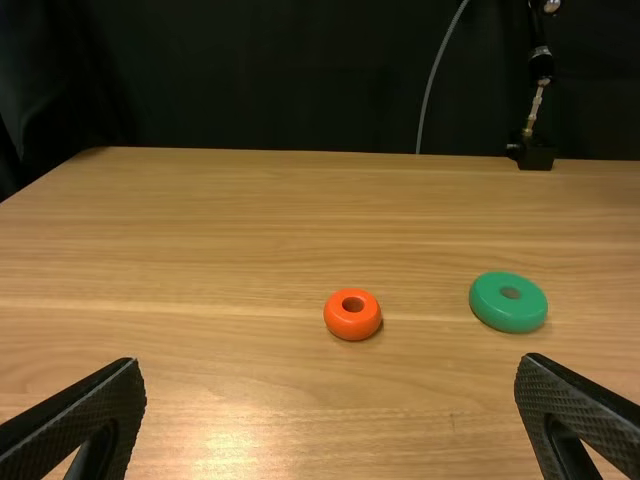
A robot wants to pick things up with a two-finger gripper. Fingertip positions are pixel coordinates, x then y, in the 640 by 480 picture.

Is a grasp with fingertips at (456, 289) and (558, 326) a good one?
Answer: Yes

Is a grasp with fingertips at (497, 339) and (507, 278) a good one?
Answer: Yes

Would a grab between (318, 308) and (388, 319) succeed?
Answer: Yes

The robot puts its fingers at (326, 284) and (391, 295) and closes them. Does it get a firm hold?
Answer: No

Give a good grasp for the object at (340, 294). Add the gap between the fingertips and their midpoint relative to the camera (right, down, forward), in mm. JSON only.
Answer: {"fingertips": [[310, 318], [393, 325]], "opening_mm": 63, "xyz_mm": [22, 64, 300]}

